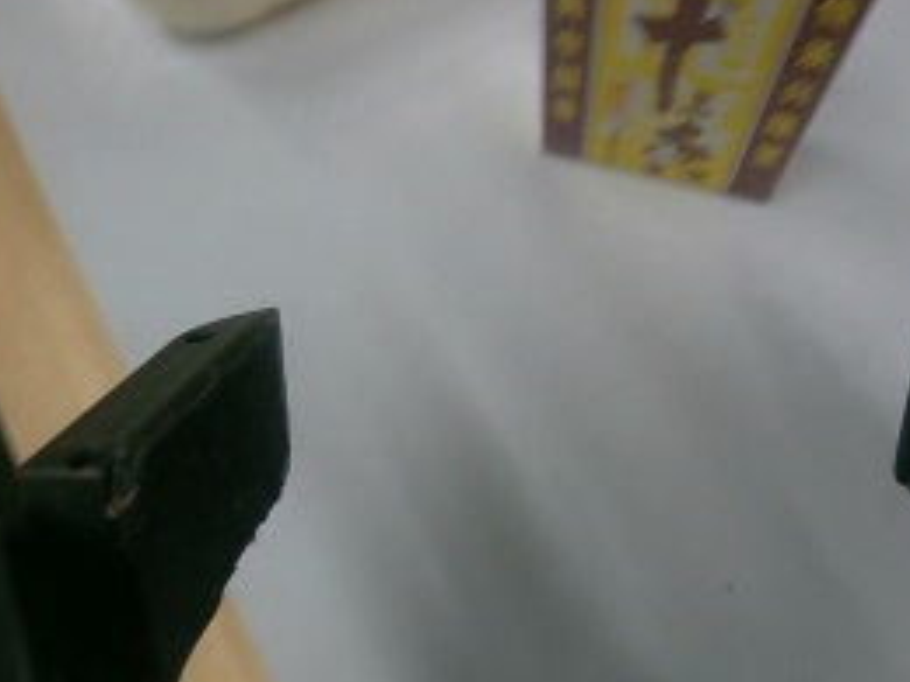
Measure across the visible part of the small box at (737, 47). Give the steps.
Real span ≈ 5.9 cm
Edge pixels: (549, 44), (846, 49)
Span in the image = √((846 − 549)² + (49 − 44)²) = 297 px
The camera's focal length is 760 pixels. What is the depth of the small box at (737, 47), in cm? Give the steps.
Depth = focal length × real span ÷ span in the image = 760 × 5.9 ÷ 297 = 15.1 cm
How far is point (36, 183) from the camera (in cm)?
21.2
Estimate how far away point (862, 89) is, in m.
0.21
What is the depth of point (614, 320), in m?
0.18
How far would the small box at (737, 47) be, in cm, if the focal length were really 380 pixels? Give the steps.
Depth = focal length × real span ÷ span in the image = 380 × 5.9 ÷ 297 = 7.5 cm
